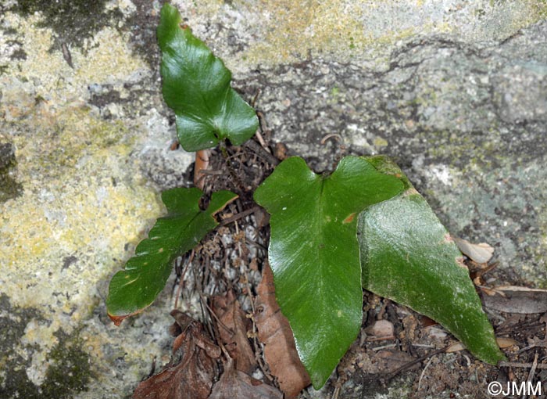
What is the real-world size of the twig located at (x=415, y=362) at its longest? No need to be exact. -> Around 32 mm.
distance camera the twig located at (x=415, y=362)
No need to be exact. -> Around 375 mm.
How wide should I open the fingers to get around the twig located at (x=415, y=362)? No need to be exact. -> Around 2 mm.
